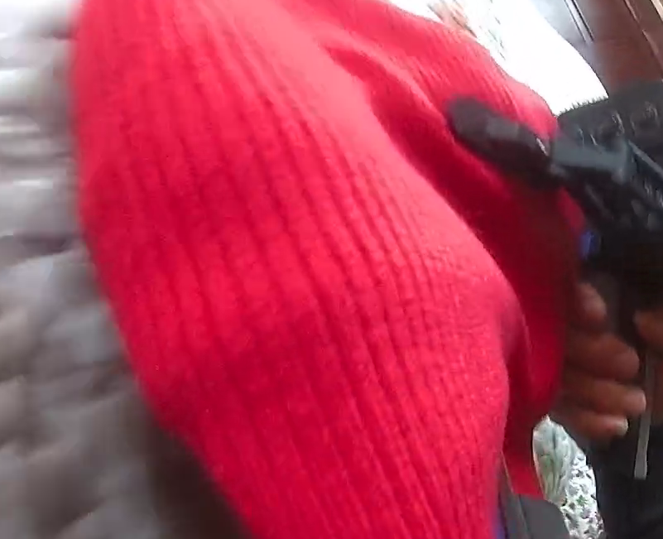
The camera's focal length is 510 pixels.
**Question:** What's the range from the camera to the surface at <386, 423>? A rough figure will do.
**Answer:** 7 centimeters

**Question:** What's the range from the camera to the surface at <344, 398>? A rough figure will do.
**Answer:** 7 centimeters

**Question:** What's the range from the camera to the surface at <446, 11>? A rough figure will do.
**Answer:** 36 centimeters

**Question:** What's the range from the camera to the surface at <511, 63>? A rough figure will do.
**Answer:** 51 centimeters

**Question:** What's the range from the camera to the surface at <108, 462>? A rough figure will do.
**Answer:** 11 centimeters

